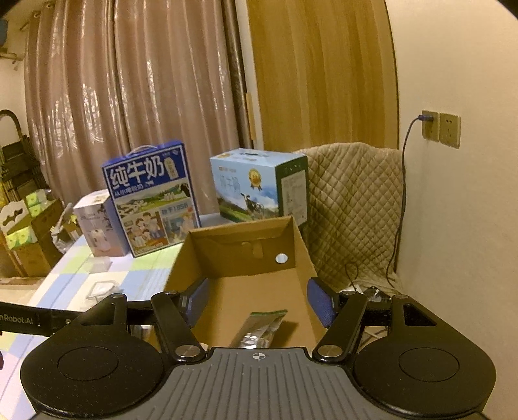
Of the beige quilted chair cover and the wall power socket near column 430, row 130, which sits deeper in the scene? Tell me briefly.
The beige quilted chair cover is further away.
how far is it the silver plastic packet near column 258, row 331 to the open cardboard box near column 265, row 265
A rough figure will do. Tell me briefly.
I get 201 mm.
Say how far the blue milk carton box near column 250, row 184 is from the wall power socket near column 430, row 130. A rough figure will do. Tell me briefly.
Approximately 568 mm.
